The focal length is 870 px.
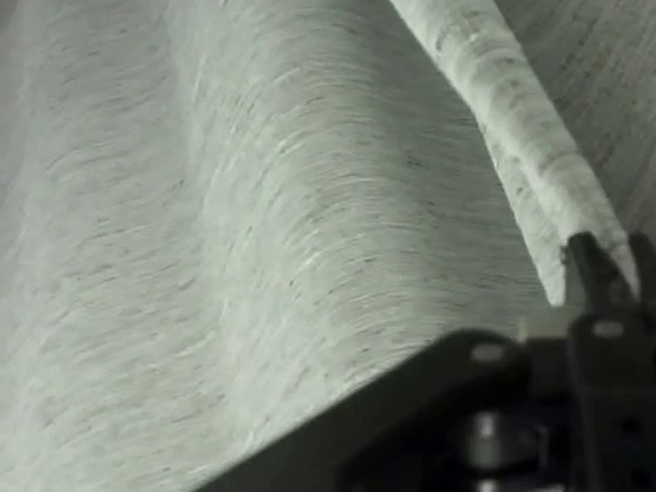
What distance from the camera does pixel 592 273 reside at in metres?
0.144

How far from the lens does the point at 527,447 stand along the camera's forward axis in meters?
0.123

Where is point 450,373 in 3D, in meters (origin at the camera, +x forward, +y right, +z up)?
(0.115, 0.016, -0.017)

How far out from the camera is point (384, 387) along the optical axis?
0.373 feet

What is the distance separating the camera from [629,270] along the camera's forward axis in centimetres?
14.5

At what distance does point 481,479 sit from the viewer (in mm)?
125

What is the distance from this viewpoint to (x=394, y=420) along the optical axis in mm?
107

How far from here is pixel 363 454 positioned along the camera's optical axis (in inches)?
4.01

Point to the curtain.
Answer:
[300,166]

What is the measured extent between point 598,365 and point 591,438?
23mm

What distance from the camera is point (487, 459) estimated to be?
12.3cm

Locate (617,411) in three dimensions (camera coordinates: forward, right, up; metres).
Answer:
(0.098, 0.033, -0.019)
